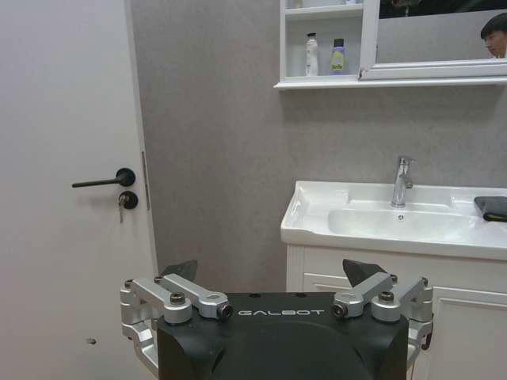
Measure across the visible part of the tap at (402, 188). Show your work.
Physical size ~ 19.0 cm
Edge pixels: (400, 207), (407, 157)
Size in pixels = sqrt((407 - 400)**2 + (207 - 157)**2) = 50 px
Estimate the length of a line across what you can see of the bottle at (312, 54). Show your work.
Physical size ~ 15.6 cm
Edge pixels: (312, 32), (312, 75)
Size in pixels = 75 - 32 = 43 px
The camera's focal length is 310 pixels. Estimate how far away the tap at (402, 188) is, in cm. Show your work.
Distance from the camera = focal length * physical size / size in pixels = 310 * 19.0 / 50 = 117.8 cm
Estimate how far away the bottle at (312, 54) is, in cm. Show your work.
Distance from the camera = focal length * physical size / size in pixels = 310 * 15.6 / 43 = 112.5 cm
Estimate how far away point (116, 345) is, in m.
0.973
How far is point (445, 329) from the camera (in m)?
0.846
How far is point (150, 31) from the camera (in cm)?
126.0
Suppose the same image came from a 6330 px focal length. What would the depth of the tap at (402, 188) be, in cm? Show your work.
Distance from the camera = focal length * physical size / size in pixels = 6330 * 19.0 / 50 = 2405.4 cm
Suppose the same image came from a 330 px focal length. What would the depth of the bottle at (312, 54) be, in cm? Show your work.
Distance from the camera = focal length * physical size / size in pixels = 330 * 15.6 / 43 = 119.7 cm
